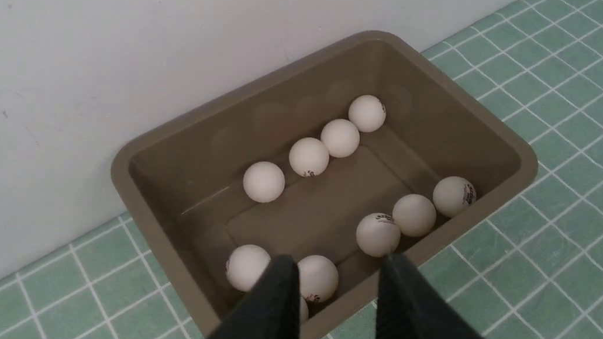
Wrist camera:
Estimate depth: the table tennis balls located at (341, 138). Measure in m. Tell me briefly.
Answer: The table tennis balls located at (341, 138) appears at a camera distance of 0.534 m.
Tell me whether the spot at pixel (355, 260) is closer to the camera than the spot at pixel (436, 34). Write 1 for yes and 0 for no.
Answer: 1
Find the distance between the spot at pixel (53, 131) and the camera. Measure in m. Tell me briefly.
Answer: The distance from the camera to the spot at pixel (53, 131) is 0.423 m.
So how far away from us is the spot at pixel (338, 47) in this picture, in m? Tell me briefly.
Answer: The spot at pixel (338, 47) appears at a camera distance of 0.519 m.
